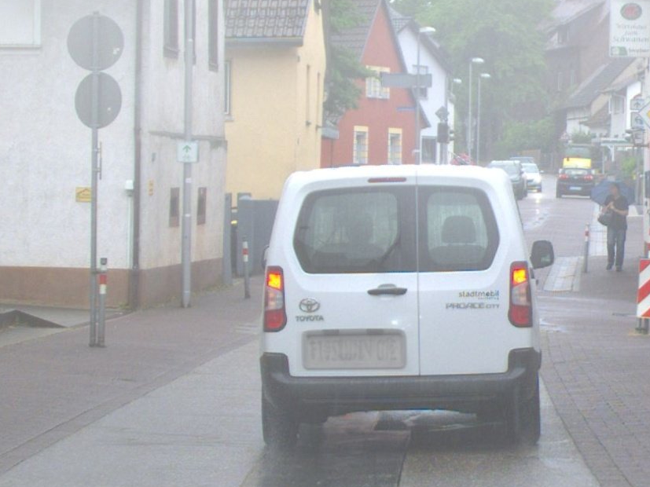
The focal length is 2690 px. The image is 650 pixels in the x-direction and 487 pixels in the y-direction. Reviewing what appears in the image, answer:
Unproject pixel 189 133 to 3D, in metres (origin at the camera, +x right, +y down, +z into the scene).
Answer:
(-1.97, -1.57, 38.98)

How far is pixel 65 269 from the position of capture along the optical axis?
38.3m

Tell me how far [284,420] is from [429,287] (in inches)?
47.6

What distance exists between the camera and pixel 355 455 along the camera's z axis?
645 inches

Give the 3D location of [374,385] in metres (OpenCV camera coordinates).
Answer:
(0.30, 0.86, 16.45)

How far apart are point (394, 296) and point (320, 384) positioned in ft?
2.29

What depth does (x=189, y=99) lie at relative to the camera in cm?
3933

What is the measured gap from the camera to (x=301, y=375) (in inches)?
644

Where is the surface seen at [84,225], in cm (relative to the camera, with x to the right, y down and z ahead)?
(-340, -24, 3823)

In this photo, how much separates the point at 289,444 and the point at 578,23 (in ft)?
62.7

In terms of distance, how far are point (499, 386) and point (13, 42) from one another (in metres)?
23.0

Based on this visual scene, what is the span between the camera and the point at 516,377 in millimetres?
16387

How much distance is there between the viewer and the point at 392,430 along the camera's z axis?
53.9 ft

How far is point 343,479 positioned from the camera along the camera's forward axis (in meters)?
16.4

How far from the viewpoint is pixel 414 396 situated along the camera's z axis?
641 inches

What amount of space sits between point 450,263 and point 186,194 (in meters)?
23.0

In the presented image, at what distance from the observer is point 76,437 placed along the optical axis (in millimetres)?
17637

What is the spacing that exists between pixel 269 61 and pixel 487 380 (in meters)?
37.9
